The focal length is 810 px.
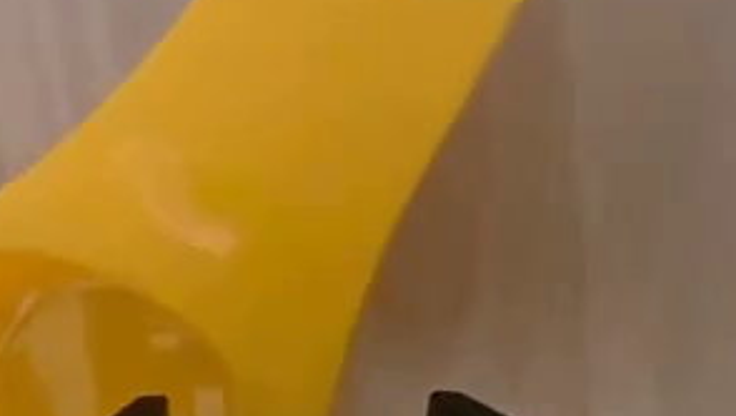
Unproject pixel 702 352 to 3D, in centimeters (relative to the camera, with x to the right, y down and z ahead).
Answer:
(5.2, 2.3, 13.8)

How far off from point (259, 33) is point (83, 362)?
7.1cm

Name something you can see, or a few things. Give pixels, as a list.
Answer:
- yellow cup (148, 319)

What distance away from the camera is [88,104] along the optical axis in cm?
13.3

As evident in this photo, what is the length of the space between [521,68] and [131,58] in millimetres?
61

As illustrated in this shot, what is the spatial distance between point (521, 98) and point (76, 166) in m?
0.071

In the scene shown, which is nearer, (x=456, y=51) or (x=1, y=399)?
(x=456, y=51)

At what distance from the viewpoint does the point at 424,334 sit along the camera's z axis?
0.451ft

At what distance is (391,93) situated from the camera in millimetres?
94

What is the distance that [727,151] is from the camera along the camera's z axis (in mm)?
134

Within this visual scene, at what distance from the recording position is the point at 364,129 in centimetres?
9.3

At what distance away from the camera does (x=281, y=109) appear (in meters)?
0.092

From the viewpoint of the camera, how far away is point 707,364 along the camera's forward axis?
13.8 cm

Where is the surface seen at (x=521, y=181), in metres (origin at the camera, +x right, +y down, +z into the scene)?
(0.023, -0.004, 0.134)

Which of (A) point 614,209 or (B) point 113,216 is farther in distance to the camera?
(A) point 614,209

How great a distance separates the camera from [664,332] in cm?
13.7
